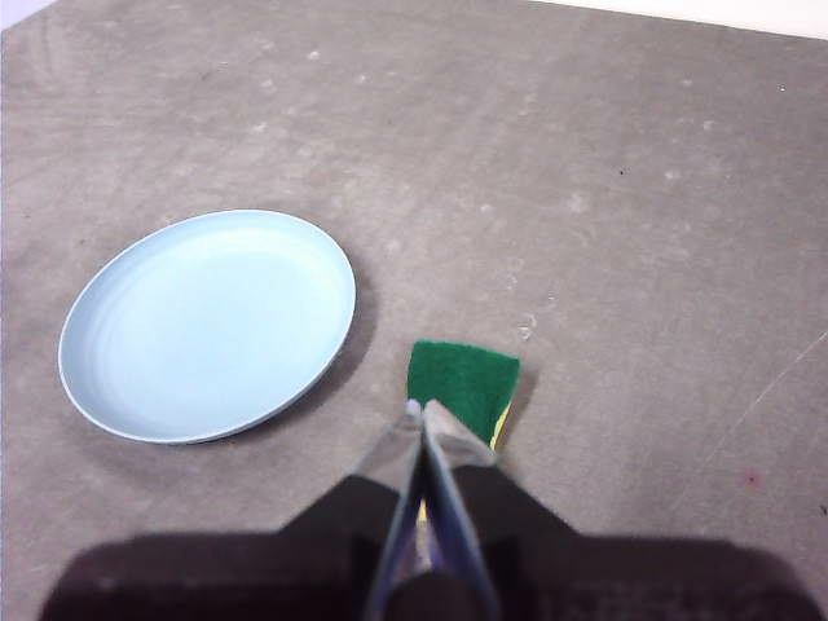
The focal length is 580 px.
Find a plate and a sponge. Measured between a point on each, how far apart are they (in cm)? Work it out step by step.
Plate: pixel (205, 329), depth ~ 42.0 cm
Sponge: pixel (470, 378), depth ~ 34.5 cm
Offset across the image ~ 18.7 cm
Depth offset = 42.0 - 34.5 = 7.5 cm
Distance = sqrt(offset across the image**2 + depth offset**2) = sqrt(18.7**2 + 7.5**2) = 20.1 cm
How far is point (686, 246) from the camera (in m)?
0.447
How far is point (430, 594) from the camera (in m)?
0.090
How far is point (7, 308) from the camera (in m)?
0.451
